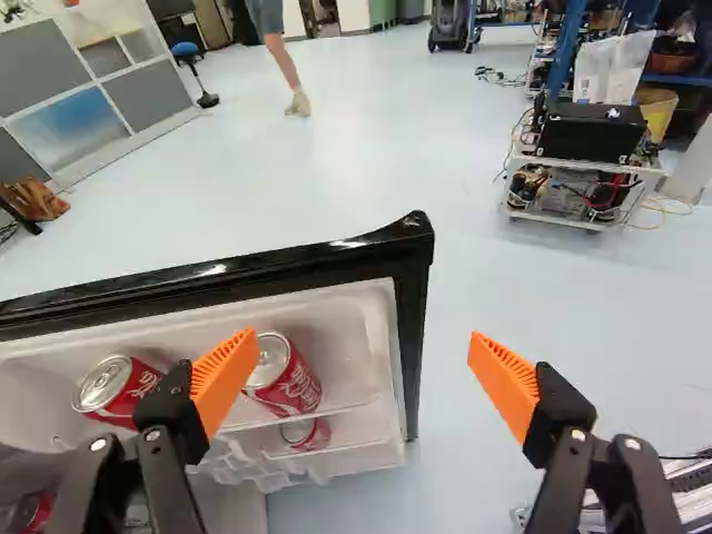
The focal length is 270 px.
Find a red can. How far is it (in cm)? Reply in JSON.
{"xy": [112, 388], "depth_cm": 24.5}
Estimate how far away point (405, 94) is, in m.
2.847
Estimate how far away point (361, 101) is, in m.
2.880
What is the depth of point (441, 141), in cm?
202.6
